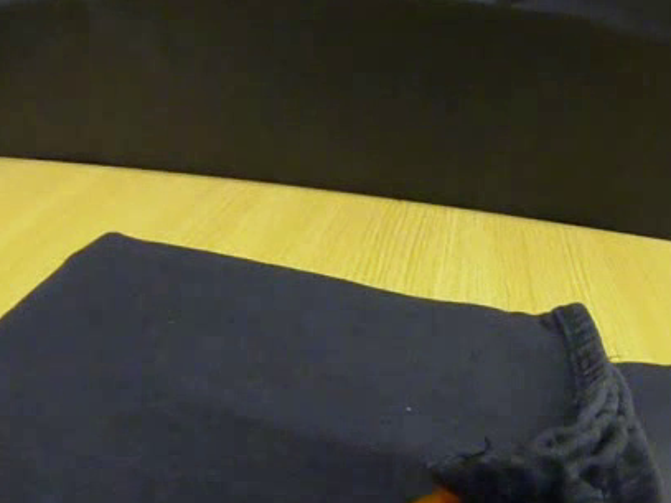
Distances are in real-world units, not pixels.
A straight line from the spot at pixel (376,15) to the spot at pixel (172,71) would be 17 cm long.
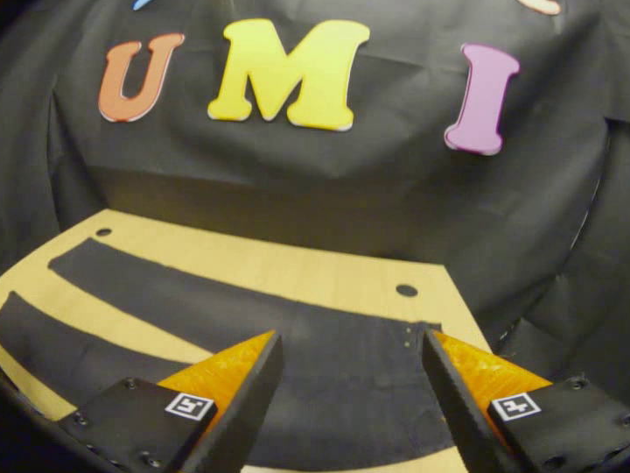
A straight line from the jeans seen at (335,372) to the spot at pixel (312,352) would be 5 cm long.
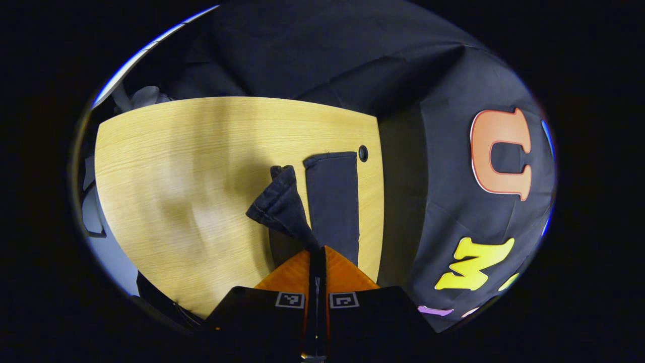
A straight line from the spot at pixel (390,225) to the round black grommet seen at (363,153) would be 35 cm long.
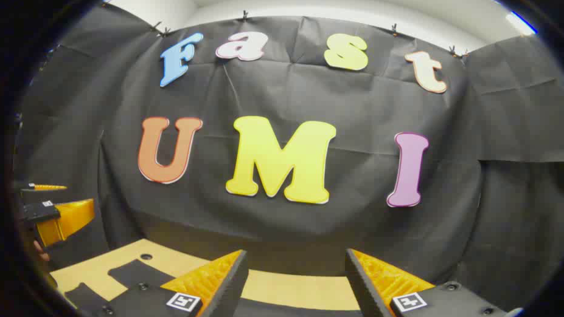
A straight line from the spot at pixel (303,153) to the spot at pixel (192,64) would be 70 cm long.
